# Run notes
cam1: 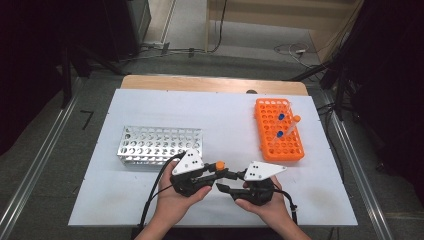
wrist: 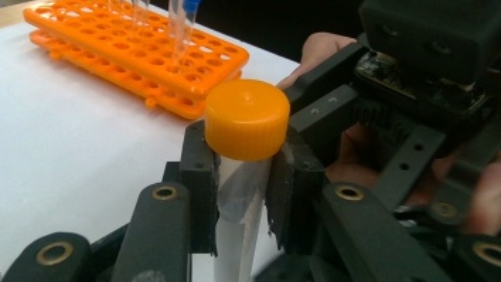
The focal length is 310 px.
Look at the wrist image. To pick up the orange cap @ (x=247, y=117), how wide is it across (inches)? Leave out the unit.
0.9
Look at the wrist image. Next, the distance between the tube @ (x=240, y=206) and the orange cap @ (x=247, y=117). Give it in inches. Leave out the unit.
1.1
